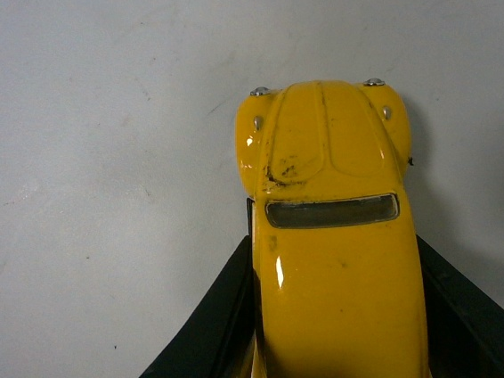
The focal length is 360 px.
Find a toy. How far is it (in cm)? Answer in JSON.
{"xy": [329, 218], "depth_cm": 7.9}
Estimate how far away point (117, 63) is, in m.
0.121
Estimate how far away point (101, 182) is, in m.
0.116
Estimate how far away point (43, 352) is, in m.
0.112
